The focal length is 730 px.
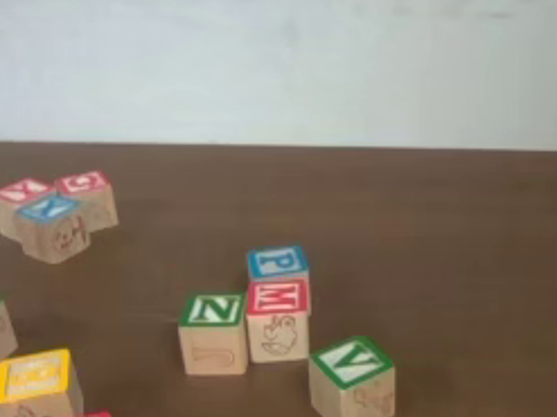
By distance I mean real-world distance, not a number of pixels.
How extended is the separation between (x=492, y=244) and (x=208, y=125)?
27.9 centimetres

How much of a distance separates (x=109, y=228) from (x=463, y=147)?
293 mm

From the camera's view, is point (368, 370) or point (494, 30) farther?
point (494, 30)

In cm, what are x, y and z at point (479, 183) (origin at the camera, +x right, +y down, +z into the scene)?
(15.7, -2.0, 55.7)

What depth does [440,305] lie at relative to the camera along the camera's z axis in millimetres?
418

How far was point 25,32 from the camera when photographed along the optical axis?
0.633 meters

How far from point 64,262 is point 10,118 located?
22.8cm

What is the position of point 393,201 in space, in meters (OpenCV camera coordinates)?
(0.087, -0.005, 0.538)

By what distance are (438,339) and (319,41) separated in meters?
0.294

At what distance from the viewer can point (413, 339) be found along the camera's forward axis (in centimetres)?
39.4

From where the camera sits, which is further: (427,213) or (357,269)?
(427,213)

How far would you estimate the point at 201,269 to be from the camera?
1.553 feet

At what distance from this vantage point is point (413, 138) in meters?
0.620

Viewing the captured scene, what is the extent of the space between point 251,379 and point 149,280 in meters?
0.118

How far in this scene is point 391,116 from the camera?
614 mm

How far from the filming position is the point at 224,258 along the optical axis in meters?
0.485

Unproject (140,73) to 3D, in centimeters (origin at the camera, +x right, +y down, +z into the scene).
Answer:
(-10.9, -11.1, 63.3)

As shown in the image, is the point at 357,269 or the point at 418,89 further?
the point at 418,89

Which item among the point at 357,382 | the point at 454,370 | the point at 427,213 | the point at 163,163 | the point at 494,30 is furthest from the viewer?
the point at 163,163

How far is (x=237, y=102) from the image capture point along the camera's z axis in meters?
0.631

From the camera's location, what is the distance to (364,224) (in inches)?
20.07

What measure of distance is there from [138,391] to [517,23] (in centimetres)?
39.5

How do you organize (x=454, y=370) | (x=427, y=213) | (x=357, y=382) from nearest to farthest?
(x=357, y=382) < (x=454, y=370) < (x=427, y=213)
